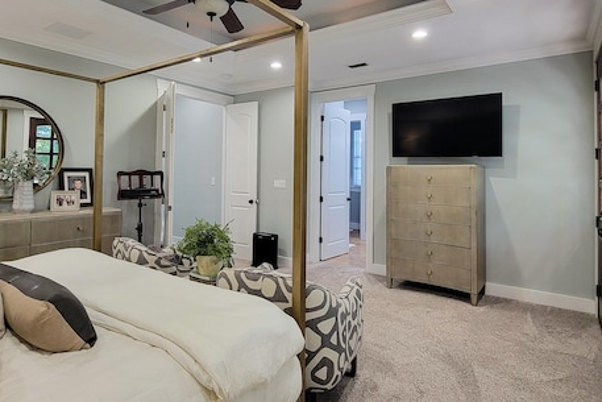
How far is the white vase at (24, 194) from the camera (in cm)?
336.0
